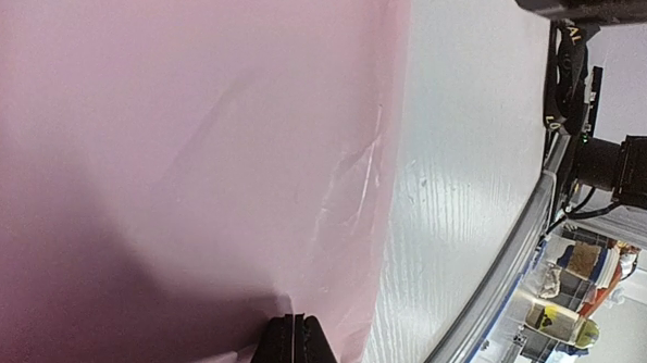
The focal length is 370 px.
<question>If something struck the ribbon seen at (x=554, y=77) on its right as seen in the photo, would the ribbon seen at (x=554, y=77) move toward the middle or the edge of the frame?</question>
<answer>the middle</answer>
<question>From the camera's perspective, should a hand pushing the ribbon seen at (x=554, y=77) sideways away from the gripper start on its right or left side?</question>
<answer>left</answer>
